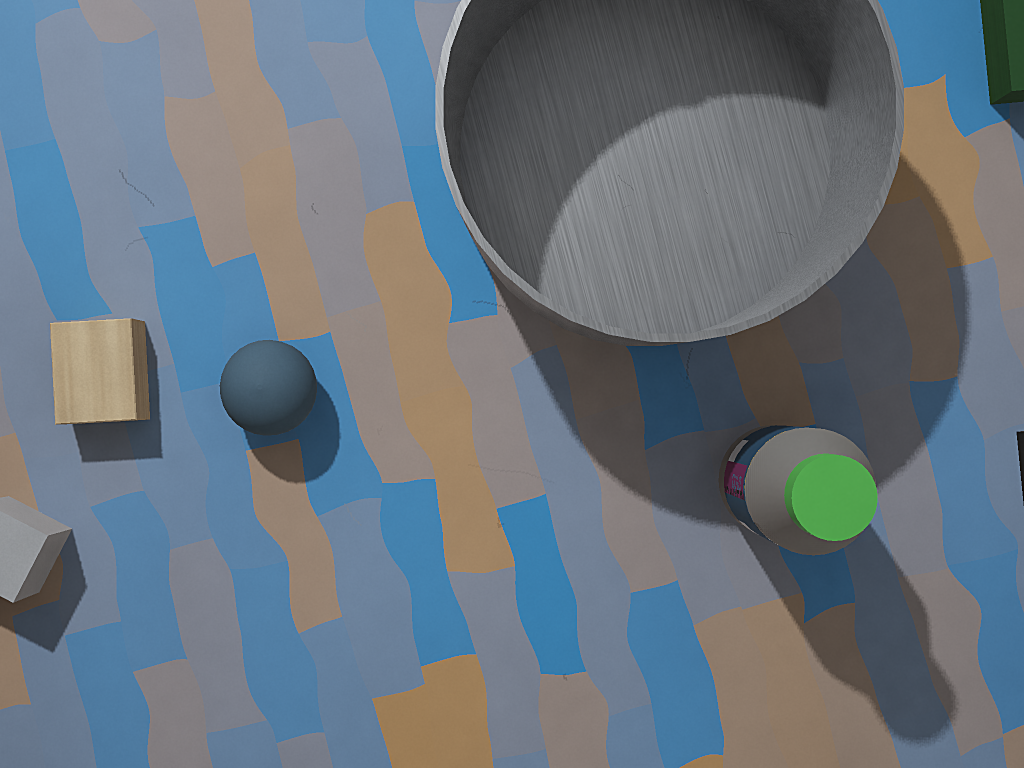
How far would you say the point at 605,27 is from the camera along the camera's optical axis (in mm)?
582

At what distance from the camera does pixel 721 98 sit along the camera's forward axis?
582mm

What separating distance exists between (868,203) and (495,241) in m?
0.160

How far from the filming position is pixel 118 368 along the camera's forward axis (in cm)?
56.2

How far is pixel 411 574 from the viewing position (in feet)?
1.913

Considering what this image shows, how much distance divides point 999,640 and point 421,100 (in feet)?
1.115

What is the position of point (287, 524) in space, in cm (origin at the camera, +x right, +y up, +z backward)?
(-9.6, -6.0, -58.3)

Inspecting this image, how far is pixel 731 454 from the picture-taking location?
567mm

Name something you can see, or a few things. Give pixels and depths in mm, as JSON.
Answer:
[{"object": "bottle", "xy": [799, 487], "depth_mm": 474}]

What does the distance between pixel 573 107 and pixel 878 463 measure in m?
0.201

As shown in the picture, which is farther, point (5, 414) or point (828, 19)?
point (5, 414)

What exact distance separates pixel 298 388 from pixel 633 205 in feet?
0.532

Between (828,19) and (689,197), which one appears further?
(689,197)

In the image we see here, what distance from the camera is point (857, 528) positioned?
0.473 m

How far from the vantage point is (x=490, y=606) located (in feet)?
1.912

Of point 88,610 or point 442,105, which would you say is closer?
point 442,105

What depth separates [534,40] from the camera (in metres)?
0.582

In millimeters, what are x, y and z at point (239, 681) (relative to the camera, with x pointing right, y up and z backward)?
(-117, -128, -582)
